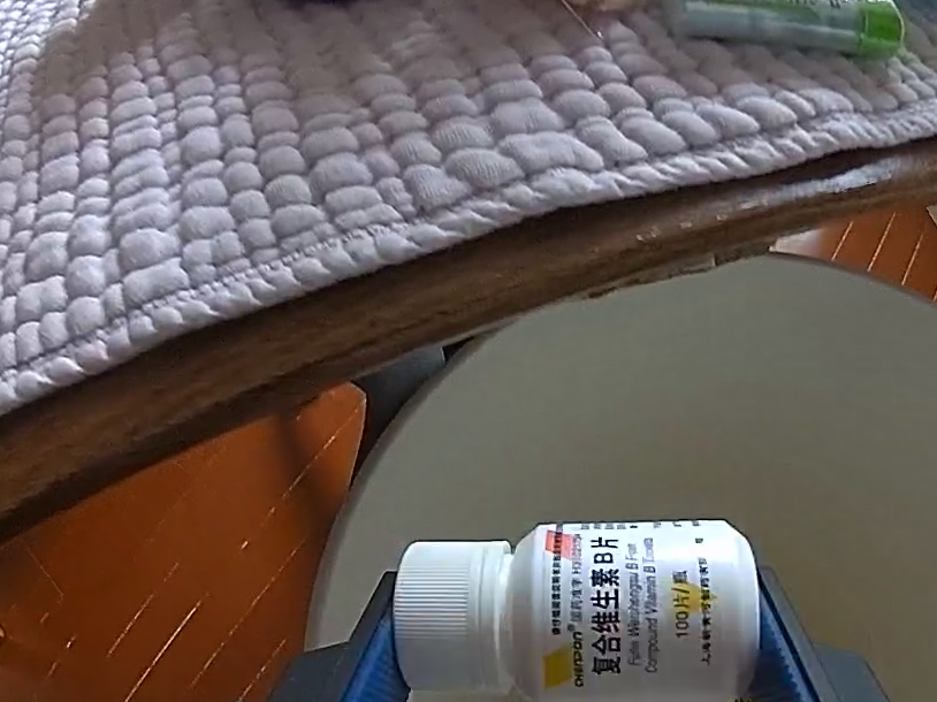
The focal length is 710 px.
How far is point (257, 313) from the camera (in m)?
0.122
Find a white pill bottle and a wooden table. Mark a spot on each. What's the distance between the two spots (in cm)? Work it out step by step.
White pill bottle: at (589, 616), depth ~ 9.3 cm
Wooden table: at (462, 315), depth ~ 12.6 cm
Gap across the image ~ 5.1 cm
Depth gap = 12.6 - 9.3 = 3.3 cm
Distance = sqrt(gap across the image**2 + depth gap**2) = sqrt(5.1**2 + 3.3**2) = 6.1 cm
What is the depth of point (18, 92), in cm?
15.3
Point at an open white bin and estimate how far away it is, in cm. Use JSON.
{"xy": [923, 388], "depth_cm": 23.1}
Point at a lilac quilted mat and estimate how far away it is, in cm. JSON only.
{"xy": [116, 170], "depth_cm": 13.4}
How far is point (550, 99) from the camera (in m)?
0.147
